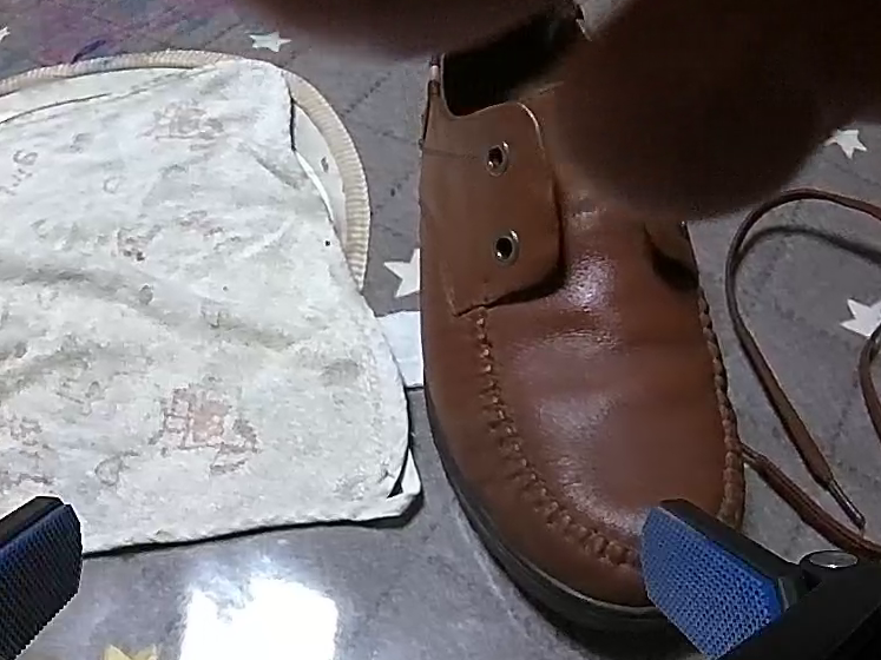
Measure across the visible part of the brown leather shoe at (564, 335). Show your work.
True size ≈ 9.3 cm
Opposite edges: (423, 372), (704, 299)
Apparent size = √((704 - 423)² + (372 - 299)²) = 290 px
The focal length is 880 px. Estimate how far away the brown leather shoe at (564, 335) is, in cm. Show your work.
Distance from the camera = focal length · true size / apparent size = 880 · 9.3 / 290 = 28.2 cm
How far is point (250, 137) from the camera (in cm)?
41.9
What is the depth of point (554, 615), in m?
0.252
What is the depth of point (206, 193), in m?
0.396
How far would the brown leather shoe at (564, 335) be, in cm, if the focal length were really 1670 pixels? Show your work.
Distance from the camera = focal length · true size / apparent size = 1670 · 9.3 / 290 = 53.6 cm
